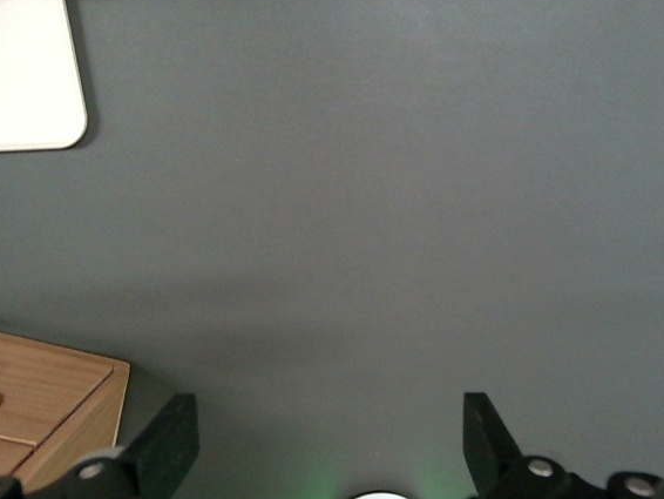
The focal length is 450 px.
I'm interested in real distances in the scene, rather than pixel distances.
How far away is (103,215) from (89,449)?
26.0 centimetres

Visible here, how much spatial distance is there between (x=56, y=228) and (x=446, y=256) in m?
0.454

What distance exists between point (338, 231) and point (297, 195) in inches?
2.52

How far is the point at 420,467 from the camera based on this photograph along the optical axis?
2.041 ft

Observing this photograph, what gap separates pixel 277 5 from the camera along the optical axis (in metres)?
0.471

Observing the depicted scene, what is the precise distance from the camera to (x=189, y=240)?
534 millimetres

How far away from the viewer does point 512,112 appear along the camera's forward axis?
0.500 metres

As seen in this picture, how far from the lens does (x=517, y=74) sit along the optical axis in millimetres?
490

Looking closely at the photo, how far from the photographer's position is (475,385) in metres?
0.592

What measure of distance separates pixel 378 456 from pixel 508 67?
518 millimetres

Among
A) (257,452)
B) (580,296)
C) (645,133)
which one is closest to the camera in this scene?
(645,133)

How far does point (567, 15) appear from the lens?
0.473 metres

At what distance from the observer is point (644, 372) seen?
59.3cm

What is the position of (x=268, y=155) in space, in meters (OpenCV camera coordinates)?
(-0.071, -0.105, 0.510)

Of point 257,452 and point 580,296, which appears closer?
point 580,296

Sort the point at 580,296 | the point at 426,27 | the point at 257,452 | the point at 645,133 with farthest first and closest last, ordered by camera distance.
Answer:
the point at 257,452, the point at 580,296, the point at 645,133, the point at 426,27

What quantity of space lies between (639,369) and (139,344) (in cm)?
65.8

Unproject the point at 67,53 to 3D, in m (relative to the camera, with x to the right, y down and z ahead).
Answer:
(-0.274, -0.204, 0.477)

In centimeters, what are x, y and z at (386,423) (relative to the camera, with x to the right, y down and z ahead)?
(7.3, 23.2, 60.2)

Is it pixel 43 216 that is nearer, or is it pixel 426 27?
pixel 426 27

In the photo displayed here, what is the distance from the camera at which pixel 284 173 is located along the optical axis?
1.692 feet

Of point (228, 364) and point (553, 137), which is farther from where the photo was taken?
point (228, 364)

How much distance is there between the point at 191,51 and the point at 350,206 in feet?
0.778
